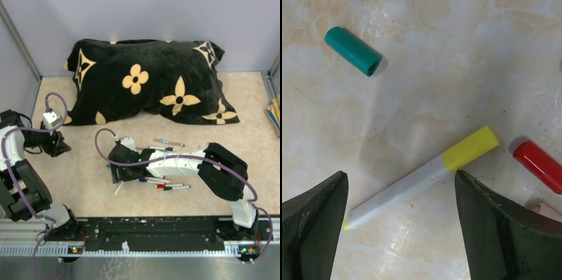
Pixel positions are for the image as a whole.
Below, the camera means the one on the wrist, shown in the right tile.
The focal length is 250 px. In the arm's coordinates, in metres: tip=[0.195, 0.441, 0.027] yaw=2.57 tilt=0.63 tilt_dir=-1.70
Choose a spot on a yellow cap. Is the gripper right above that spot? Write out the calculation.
Yellow cap: at (471, 149)
Going straight down, the gripper lands at: (407, 168)
Error right in the image ≈ 0.038 m
Error up in the image ≈ 0.020 m
Image right, in the arm's axes = (cos(yaw), sin(yaw)) = (cos(2.57), sin(2.57)) = (-0.841, 0.541)
Image up, in the arm's axes = (-sin(yaw), cos(yaw)) = (-0.541, -0.841)
Move = error right · image right + error up · image up = 0.038 · (-0.841, 0.541) + 0.020 · (-0.541, -0.841) = (-0.043, 0.004) m
Target = tip + move = (0.195, 0.441) + (-0.043, 0.004) = (0.152, 0.445) m
Length of the move = √((-0.043)² + 0.004²) = 0.043 m
Lined up (within 0.02 m)? 0.043 ≥ 0.02, so no
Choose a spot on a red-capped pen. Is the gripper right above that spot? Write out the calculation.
Red-capped pen: at (543, 167)
Going straight down, the gripper lands at: (407, 168)
Error right in the image ≈ 0.074 m
Error up in the image ≈ 0.014 m
Image right, in the arm's axes = (cos(yaw), sin(yaw)) = (cos(2.57), sin(2.57)) = (-0.841, 0.541)
Image up, in the arm's axes = (-sin(yaw), cos(yaw)) = (-0.541, -0.841)
Move = error right · image right + error up · image up = 0.074 · (-0.841, 0.541) + 0.014 · (-0.541, -0.841) = (-0.070, 0.028) m
Target = tip + move = (0.195, 0.441) + (-0.070, 0.028) = (0.125, 0.469) m
Length of the move = √((-0.070)² + 0.028²) = 0.075 m
Lined up (within 0.02 m)? 0.075 ≥ 0.02, so no
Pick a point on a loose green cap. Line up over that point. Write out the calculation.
Loose green cap: at (353, 51)
Going straight down, the gripper lands at: (407, 168)
Error right in the image ≈ -0.027 m
Error up in the image ≈ 0.070 m
Image right, in the arm's axes = (cos(yaw), sin(yaw)) = (cos(2.57), sin(2.57)) = (-0.841, 0.541)
Image up, in the arm's axes = (-sin(yaw), cos(yaw)) = (-0.541, -0.841)
Move = error right · image right + error up · image up = -0.027 · (-0.841, 0.541) + 0.070 · (-0.541, -0.841) = (-0.015, -0.073) m
Target = tip + move = (0.195, 0.441) + (-0.015, -0.073) = (0.180, 0.368) m
Length of the move = √((-0.015)² + (-0.073)²) = 0.075 m
Lined up to begin with (within 0.02 m)? 0.075 ≥ 0.02, so no
